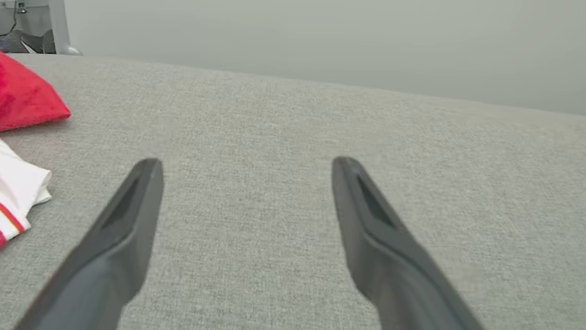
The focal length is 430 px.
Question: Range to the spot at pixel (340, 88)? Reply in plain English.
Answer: From the lens, the spot at pixel (340, 88) is about 47.4 cm away.

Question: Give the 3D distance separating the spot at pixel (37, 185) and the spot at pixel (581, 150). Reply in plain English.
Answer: The distance from the spot at pixel (37, 185) to the spot at pixel (581, 150) is 45.9 cm.

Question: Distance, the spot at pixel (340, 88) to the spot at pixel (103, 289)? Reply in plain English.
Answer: Straight-line distance, the spot at pixel (340, 88) to the spot at pixel (103, 289): 42.6 cm.

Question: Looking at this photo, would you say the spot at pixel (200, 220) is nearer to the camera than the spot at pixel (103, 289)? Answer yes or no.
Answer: no

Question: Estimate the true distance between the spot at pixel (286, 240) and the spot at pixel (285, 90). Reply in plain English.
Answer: distance from the spot at pixel (286, 240) to the spot at pixel (285, 90) is roughly 20.8 cm

